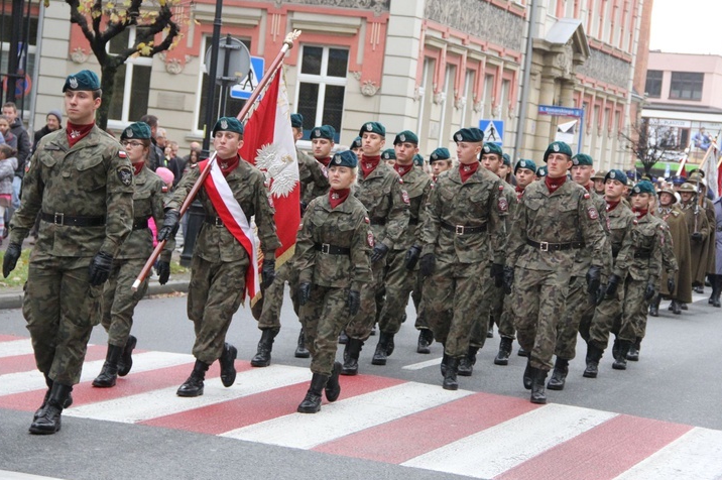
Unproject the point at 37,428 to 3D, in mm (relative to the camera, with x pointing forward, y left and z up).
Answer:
(7803, 1897, -1104)

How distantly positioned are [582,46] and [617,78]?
859cm

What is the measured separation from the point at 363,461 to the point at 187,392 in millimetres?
2011

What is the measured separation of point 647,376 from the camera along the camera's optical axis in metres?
13.0

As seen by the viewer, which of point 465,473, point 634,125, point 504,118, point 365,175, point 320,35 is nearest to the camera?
point 465,473

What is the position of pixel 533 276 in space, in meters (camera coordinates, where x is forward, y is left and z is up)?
(10.95, -1.42, -0.30)

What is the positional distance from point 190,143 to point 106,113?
9.58 meters

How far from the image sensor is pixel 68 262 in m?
8.09

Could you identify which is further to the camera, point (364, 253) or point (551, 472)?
point (364, 253)

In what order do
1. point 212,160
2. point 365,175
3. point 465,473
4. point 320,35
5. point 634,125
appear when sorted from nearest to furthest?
point 465,473
point 212,160
point 365,175
point 320,35
point 634,125

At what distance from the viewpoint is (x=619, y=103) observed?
5101 centimetres

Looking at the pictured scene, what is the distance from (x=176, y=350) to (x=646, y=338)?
6985mm

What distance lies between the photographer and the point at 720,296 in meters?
24.1

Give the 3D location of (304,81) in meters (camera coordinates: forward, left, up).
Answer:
(28.25, 1.21, 3.38)

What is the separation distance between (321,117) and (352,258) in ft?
61.1

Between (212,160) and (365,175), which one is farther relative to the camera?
(365,175)

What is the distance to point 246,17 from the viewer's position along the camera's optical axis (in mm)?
28258

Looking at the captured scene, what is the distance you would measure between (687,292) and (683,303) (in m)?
0.43

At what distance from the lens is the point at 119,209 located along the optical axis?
316 inches

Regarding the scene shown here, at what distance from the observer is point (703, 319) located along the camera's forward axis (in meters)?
19.9

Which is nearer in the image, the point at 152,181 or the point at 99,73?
the point at 152,181

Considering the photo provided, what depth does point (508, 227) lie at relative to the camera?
1140 centimetres

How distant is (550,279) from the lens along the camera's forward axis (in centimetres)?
1088
